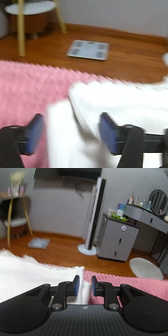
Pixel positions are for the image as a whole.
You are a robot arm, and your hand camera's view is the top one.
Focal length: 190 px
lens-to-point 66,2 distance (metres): 1.46
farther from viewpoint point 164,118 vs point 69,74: point 69,74
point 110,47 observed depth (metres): 1.38
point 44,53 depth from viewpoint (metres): 1.30
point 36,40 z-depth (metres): 1.45
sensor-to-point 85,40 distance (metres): 1.46
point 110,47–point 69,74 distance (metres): 1.12
